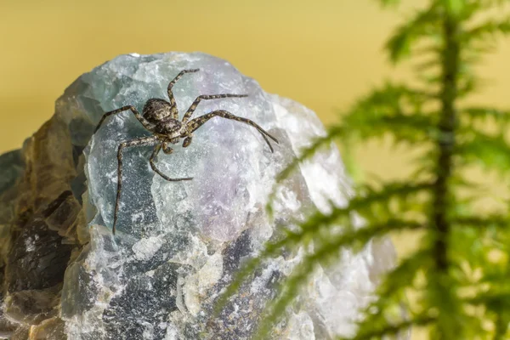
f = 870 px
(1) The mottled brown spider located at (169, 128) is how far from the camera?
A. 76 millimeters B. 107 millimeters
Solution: B. 107 millimeters
